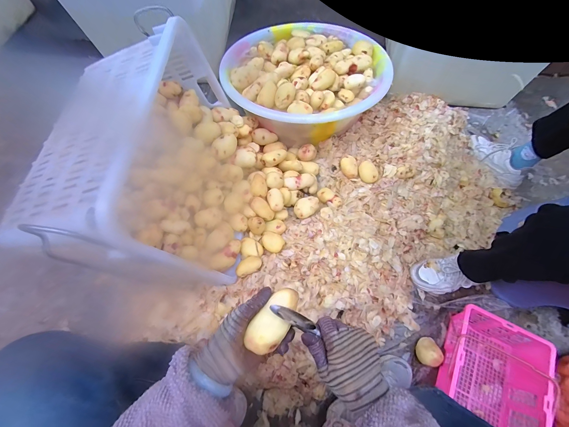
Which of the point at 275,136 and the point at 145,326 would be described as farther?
the point at 275,136

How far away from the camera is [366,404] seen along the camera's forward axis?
0.295 m

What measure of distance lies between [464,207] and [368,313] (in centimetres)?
51.5

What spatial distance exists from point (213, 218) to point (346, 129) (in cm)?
63.3

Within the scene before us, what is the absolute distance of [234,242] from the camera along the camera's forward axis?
2.360 ft

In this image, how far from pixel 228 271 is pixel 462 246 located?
74.9 centimetres

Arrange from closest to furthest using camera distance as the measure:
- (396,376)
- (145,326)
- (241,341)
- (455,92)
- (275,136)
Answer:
(241,341) < (396,376) < (145,326) < (275,136) < (455,92)

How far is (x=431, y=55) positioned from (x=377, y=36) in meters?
0.578

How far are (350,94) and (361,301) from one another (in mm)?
746

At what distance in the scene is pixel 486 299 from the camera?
709mm

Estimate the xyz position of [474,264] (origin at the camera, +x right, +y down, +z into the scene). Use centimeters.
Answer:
(45.7, 12.3, 58.3)

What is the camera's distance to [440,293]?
731 mm

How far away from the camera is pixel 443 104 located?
93.1 cm

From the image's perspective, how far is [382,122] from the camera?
1.037m

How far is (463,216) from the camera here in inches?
32.65

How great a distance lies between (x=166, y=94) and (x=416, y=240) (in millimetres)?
957

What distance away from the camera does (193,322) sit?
0.669 meters

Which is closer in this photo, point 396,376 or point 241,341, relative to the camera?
point 241,341

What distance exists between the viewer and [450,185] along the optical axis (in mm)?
849

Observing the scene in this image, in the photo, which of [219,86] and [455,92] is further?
[455,92]

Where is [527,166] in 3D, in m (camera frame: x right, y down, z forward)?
(0.835, -0.161, 0.832)

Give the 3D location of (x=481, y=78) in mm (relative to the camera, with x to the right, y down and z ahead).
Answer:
(838, -573, 1031)

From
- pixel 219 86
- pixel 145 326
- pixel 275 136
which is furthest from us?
pixel 275 136
